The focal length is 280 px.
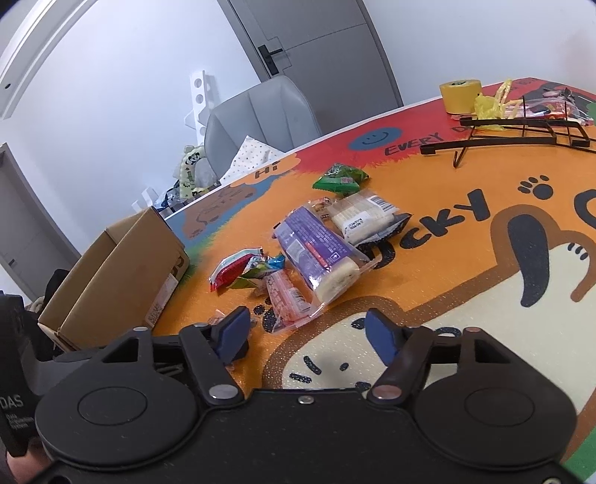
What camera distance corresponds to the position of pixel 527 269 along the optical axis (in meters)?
0.156

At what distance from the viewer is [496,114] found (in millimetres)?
306

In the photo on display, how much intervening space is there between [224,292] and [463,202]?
0.264 meters

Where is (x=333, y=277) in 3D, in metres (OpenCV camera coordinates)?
(0.020, 0.023, 0.200)

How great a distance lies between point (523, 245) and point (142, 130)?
90.81 inches

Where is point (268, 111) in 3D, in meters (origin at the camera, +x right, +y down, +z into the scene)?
(-0.150, -0.534, 1.011)

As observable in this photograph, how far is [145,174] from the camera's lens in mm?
1954

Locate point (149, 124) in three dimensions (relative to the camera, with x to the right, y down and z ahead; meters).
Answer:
(-1.186, -0.923, 1.727)

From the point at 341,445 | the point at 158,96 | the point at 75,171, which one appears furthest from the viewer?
the point at 75,171

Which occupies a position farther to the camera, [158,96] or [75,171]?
[75,171]

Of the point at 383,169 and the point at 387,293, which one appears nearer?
the point at 387,293

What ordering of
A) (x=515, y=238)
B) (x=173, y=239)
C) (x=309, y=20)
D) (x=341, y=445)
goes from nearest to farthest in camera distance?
(x=341, y=445) < (x=515, y=238) < (x=173, y=239) < (x=309, y=20)

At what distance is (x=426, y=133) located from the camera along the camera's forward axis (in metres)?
0.385

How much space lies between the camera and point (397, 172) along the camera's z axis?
12.94 inches

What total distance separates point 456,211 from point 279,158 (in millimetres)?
421

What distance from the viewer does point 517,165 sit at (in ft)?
0.783

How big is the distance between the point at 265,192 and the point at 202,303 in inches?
9.07

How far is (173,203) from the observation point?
5.774 ft

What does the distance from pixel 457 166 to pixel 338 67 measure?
1.768 meters

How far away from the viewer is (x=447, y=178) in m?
0.276

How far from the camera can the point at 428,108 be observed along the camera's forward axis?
1.534 ft

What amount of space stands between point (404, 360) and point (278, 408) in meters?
0.038
